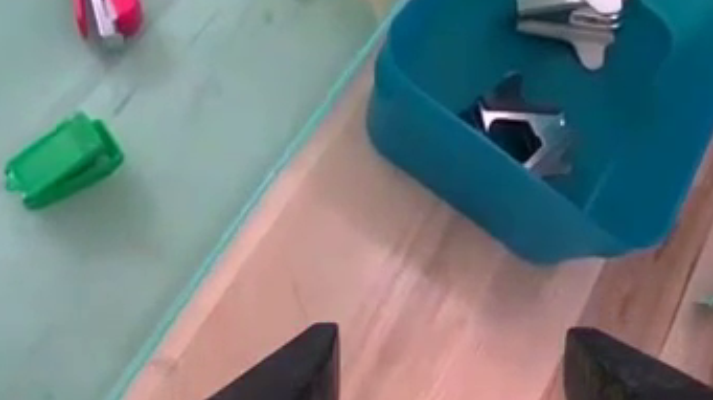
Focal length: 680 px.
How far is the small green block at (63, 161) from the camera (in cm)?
23.5
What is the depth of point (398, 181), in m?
0.298
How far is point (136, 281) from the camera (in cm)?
25.5
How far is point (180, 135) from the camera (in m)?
0.274
